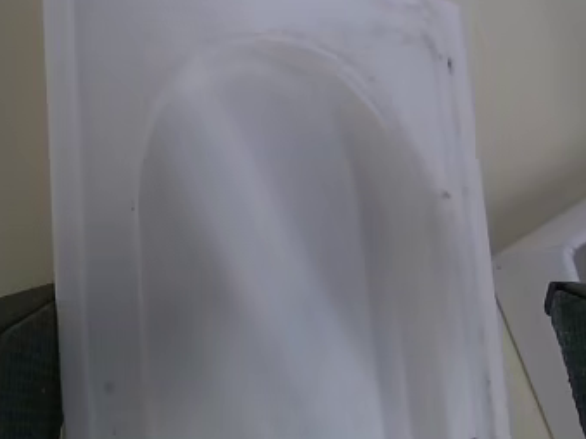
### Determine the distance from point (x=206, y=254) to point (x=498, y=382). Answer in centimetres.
7.0 centimetres

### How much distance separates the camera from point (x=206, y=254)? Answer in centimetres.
10.9 centimetres

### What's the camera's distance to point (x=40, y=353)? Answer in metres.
0.080 metres

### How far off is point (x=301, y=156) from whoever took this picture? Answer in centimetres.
12.5 centimetres

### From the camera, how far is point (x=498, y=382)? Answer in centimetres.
14.1 centimetres

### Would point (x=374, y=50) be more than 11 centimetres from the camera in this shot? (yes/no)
yes

